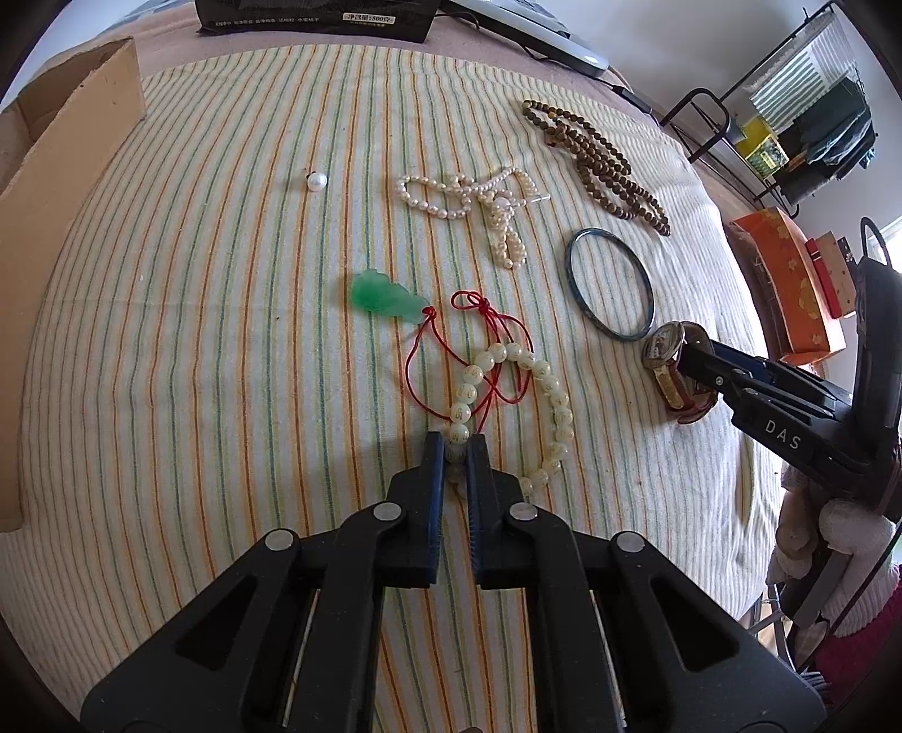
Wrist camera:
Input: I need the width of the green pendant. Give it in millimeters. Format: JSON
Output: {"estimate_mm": 14}
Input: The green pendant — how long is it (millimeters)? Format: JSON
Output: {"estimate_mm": 29}
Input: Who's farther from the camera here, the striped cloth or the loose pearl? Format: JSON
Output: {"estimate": "loose pearl"}
